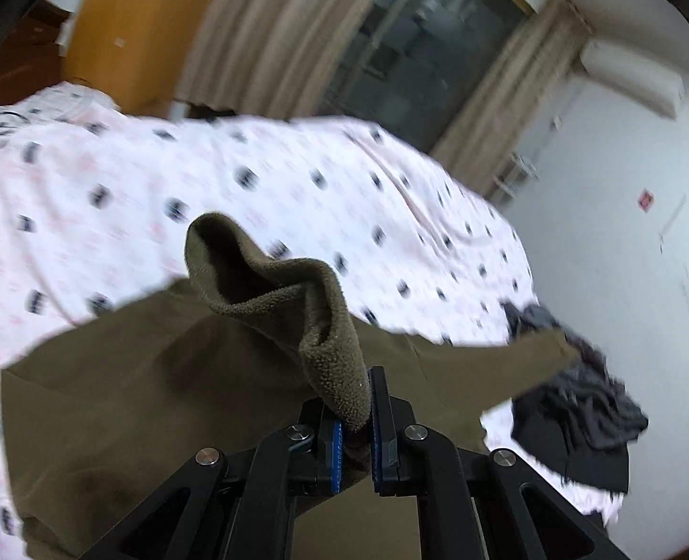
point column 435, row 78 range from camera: 1.549 m
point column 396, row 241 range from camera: 0.592 m
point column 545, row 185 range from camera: 1.922 m
